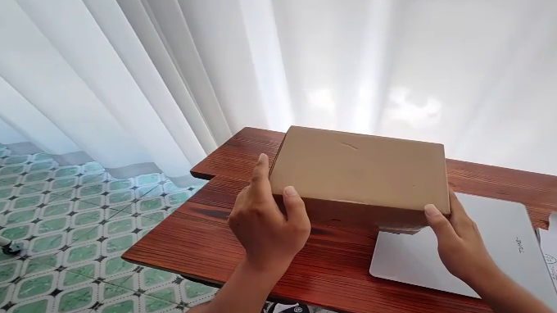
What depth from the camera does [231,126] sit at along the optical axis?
75.4 cm

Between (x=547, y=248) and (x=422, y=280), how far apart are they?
26.2 cm

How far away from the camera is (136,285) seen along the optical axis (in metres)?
0.866

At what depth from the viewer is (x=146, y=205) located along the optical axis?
1.216 meters

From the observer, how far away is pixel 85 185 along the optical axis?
1381 millimetres

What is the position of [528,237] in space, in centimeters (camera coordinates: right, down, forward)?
(41.0, 16.8, 32.3)

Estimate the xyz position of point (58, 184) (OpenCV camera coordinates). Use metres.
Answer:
(-0.947, 0.192, 1.409)

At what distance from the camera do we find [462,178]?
504 mm

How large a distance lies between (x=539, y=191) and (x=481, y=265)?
0.466 meters

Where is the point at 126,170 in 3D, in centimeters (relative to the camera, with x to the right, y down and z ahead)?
(-58.1, 9.1, 121.1)

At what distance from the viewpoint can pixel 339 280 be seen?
318 millimetres

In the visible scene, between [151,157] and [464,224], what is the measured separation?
3.455 feet

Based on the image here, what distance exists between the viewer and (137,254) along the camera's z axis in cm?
41.3

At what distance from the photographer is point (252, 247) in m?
0.267

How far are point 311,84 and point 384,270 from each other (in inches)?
20.93

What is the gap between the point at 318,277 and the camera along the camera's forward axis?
0.330 metres
